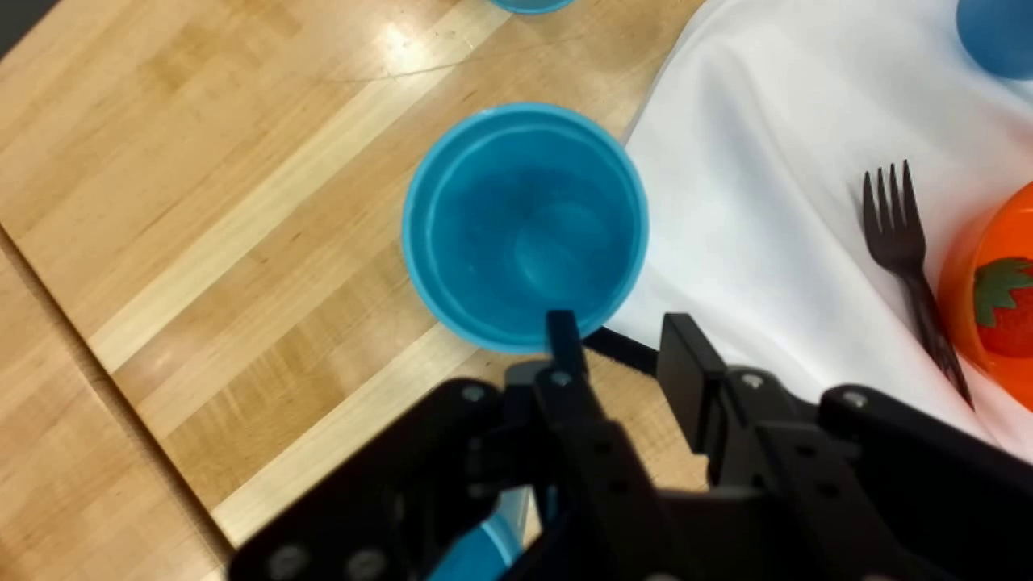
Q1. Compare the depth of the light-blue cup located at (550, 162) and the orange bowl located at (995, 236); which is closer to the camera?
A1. The light-blue cup

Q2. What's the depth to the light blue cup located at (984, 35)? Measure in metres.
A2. 0.283 m

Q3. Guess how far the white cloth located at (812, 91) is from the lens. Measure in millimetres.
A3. 303 mm

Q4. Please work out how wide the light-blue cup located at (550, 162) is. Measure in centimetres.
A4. 7.5 cm

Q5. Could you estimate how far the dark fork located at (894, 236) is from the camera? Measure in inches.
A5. 11.6 in

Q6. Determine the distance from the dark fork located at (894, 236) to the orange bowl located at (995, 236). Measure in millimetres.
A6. 39 mm

